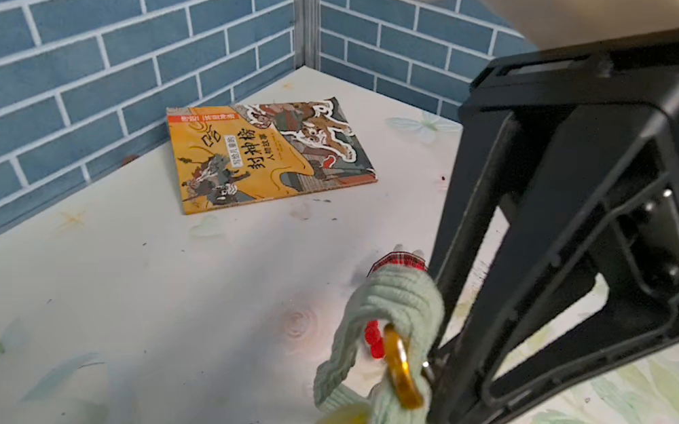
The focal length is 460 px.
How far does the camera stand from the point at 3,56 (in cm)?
46.8

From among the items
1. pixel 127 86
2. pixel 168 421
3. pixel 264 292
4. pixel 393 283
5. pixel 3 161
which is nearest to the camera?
pixel 393 283

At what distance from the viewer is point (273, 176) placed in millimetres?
557

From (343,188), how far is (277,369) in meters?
0.238

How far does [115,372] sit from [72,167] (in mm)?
277

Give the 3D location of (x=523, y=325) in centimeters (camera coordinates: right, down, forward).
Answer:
(4.6, 2.7, 10.8)

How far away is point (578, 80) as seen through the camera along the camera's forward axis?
11.4cm

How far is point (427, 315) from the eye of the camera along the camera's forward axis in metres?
0.115

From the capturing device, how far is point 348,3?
2.490 feet

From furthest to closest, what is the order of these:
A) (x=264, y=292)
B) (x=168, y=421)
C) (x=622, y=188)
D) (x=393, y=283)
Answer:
(x=264, y=292), (x=168, y=421), (x=393, y=283), (x=622, y=188)

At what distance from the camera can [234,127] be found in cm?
60.7

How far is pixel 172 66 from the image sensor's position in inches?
24.64

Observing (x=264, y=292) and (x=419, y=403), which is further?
(x=264, y=292)

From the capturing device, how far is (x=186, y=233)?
491mm

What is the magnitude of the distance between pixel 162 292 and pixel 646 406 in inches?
17.24

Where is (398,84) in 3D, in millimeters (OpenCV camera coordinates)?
(103, -199, 779)

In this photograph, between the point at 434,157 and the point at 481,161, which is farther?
the point at 434,157

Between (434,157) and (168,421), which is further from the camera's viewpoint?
(434,157)

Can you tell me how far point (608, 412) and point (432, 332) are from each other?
1.109 ft

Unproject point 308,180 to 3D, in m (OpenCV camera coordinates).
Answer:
(-0.035, -0.033, 0.558)

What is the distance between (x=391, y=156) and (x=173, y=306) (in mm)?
329

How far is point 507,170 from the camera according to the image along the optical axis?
0.129 metres

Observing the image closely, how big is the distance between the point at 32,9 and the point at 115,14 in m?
0.084
